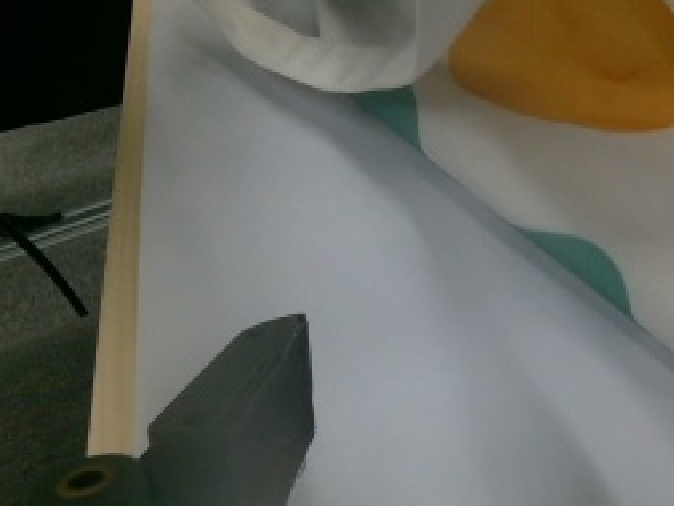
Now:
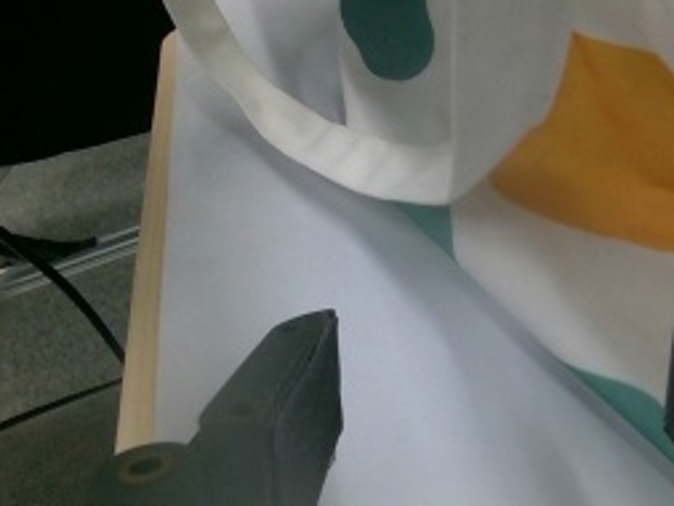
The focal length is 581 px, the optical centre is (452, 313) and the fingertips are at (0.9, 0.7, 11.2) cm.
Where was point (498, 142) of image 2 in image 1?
[450, 27]
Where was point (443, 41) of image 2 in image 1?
out of view
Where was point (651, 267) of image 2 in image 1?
[599, 147]
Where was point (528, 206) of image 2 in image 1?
[487, 97]
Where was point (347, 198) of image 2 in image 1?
[322, 106]
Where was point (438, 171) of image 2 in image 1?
[405, 60]
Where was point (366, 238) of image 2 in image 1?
[341, 143]
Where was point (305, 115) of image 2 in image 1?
[278, 31]
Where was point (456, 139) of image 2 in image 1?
[419, 33]
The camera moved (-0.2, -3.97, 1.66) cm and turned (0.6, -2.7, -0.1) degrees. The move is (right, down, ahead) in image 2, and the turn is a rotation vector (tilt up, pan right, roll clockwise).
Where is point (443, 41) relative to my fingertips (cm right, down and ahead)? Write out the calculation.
Same point in image 1: out of view, so can't triangulate
Estimated depth ≈ 22.1 cm
Right of the camera = (x - centre x) · depth / focal length = (443 - 452) · 22.1 / 581 = -0.3 cm
Down from the camera = (y - centre y) · depth / focal length = (41 - 313) · 22.1 / 581 = -10.3 cm
From the fingertips = (right, down, depth) - fingertips = (-0.3, -10.3, 22.1) - (0.9, 0.7, 11.2) = (-1.2, -11.0, 10.9) cm
Between the fingers? no
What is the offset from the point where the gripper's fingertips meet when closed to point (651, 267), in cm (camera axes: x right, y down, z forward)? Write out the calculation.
Same point in image 1: (599, 147)
Lens distortion: small
Without the rotation = (599, 147) rotated by (-0.6, 2.7, 0.1) degrees = (628, 152)
Shift in y = 152 - 267 = -115 px
Pixels from centre = 152 - 313 = -161 px
Depth = (focal length · move down - pixels from centre · move ahead) / shift = (581 · (-3.97) - (-161) · 1.66) / (-115) = (-2306.57 - (-267.26)) / (-115) = -2039.31 / (-115) = 17.7 cm
Right of the camera = (x - centre x) · depth / focal length = (651 - 452) · 17.7 / 581 = 6.1 cm
Down from the camera = (y - centre y) · depth / focal length = (267 - 313) · 17.7 / 581 = -1.4 cm
From the fingertips = (right, down, depth) - fingertips = (6.1, -1.4, 17.7) - (0.9, 0.7, 11.2) = (5.2, -2.1, 6.5) cm
Between the fingers? no
